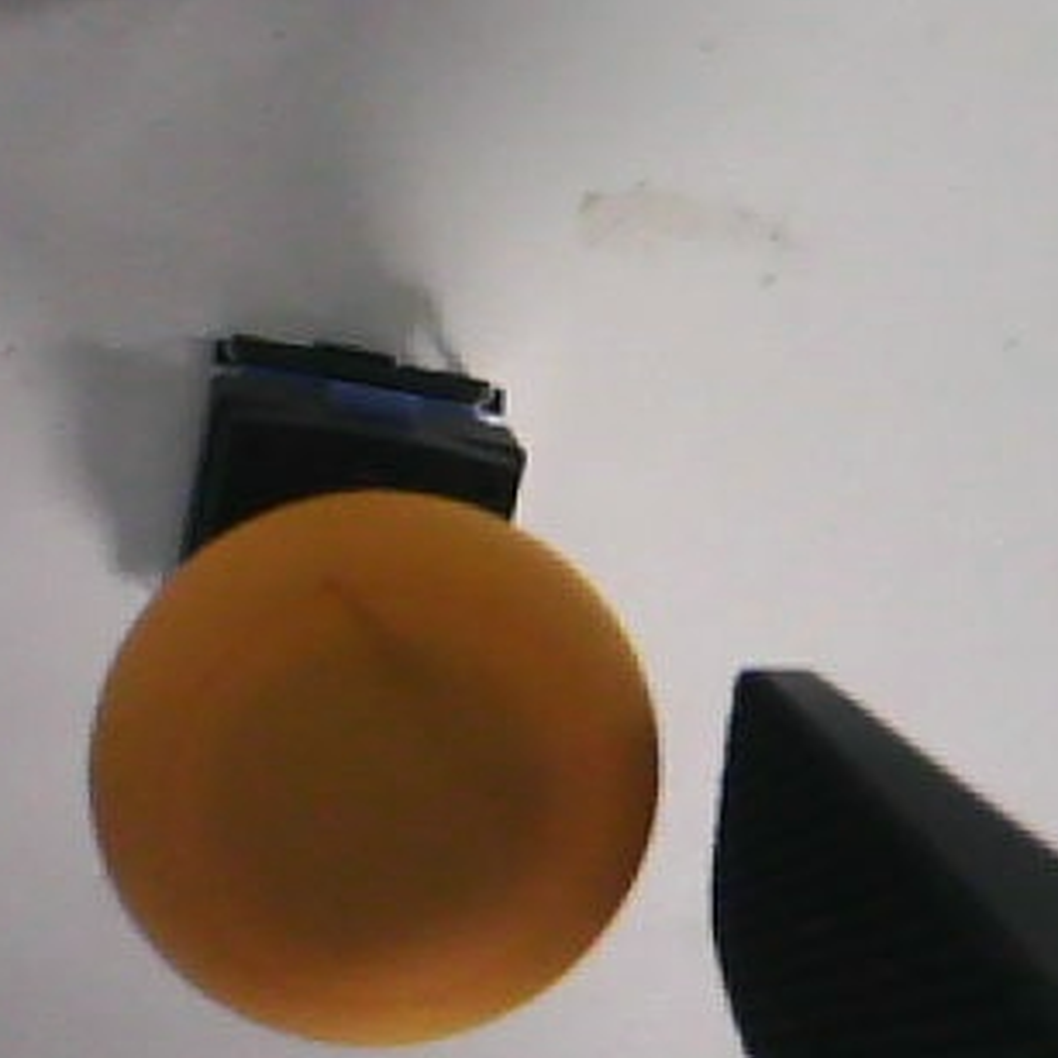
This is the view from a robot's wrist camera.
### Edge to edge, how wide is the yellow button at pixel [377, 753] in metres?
0.038 metres.

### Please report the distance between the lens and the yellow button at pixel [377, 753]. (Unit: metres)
0.110 metres.

